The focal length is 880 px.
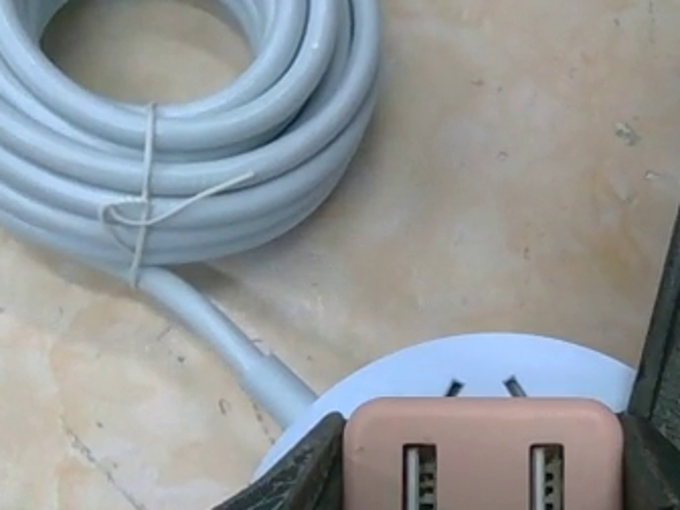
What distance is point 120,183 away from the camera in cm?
20.9

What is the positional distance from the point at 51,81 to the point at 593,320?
5.84 inches

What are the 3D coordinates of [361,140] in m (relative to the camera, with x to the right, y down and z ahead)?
(0.007, -0.031, 0.250)

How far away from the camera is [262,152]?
21.4 centimetres

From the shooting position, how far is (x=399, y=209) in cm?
24.6

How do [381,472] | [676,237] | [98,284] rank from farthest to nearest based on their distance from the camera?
[98,284], [676,237], [381,472]

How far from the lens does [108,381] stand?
0.233 m

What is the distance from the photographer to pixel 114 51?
9.83 inches

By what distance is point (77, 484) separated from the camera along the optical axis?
0.227 m

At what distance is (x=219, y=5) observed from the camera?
253mm

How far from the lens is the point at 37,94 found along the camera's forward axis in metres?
0.207

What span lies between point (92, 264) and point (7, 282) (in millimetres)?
27

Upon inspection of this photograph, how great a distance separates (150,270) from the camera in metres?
0.227

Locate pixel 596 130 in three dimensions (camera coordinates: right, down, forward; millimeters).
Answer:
(76, -37, 255)

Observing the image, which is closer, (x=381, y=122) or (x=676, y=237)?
(x=676, y=237)

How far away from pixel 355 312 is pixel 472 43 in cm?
8.6

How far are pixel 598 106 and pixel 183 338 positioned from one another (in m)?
0.135

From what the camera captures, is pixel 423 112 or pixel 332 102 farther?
pixel 423 112

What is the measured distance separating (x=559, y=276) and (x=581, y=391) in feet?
0.279

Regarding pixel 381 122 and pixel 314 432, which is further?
pixel 381 122

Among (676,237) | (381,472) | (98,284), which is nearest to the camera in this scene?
(381,472)

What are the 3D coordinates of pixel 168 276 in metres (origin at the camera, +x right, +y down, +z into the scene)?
(-0.041, 0.006, 0.230)
